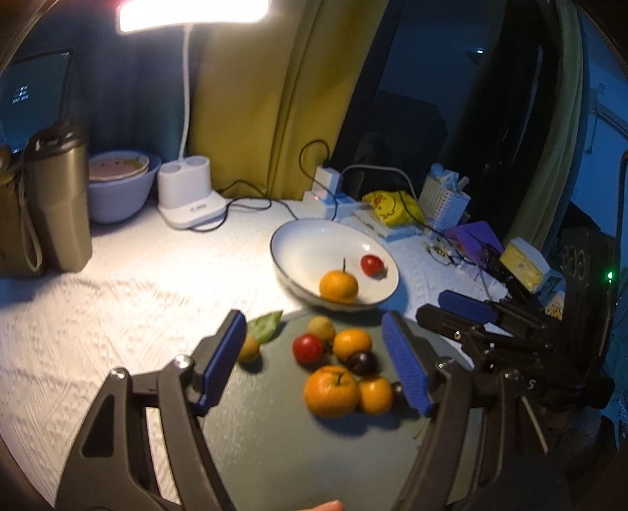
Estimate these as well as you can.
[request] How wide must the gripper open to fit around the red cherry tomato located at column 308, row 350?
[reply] Somewhere near 1.1 inches.
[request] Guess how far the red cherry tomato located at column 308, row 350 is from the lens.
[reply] Close to 7.6 inches.
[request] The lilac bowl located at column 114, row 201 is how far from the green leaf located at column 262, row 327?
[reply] About 10.1 inches, straight-line.
